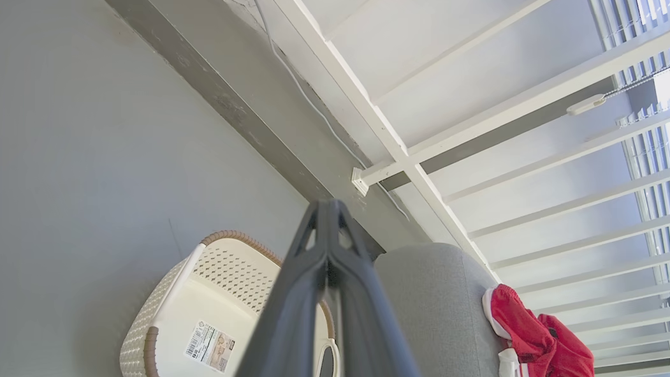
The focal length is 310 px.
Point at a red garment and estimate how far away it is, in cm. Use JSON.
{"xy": [547, 376], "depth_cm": 50.6}
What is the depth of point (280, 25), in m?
0.901
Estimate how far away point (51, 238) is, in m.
0.399
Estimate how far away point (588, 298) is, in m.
1.185
